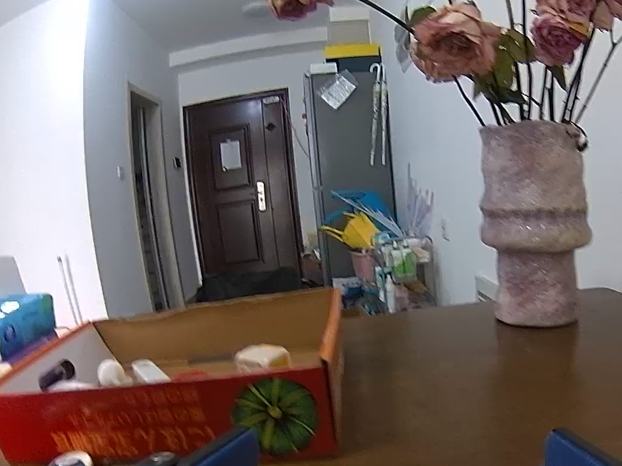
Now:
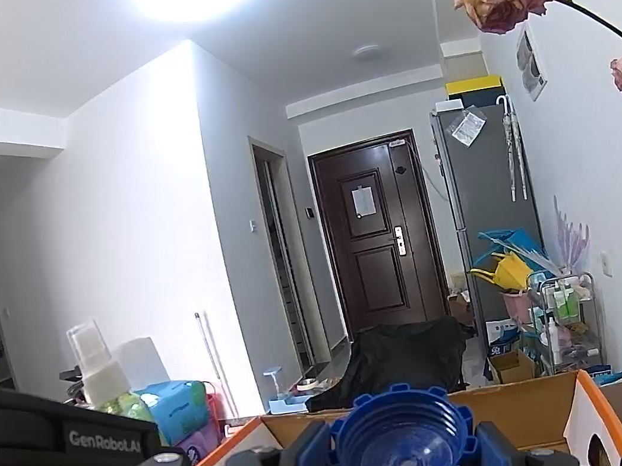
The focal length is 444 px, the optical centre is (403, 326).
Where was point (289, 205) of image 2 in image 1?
[158, 153]
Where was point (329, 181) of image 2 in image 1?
[200, 132]
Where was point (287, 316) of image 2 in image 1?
[145, 264]
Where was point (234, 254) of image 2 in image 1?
[99, 200]
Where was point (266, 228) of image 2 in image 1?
[133, 176]
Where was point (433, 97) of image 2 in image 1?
[311, 58]
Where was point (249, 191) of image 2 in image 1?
[121, 137]
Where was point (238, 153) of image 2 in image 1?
[116, 98]
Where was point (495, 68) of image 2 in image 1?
[376, 37]
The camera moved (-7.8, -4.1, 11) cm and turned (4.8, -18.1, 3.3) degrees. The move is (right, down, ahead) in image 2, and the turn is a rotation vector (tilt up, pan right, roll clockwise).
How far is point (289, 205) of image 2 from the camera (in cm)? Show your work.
Same point in image 1: (158, 153)
Lens distortion: too large to triangulate
Depth by eye ≈ 396.4 cm
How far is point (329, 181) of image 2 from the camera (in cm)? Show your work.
Same point in image 1: (200, 132)
Lens distortion: too large to triangulate
Depth by eye ≈ 453.0 cm
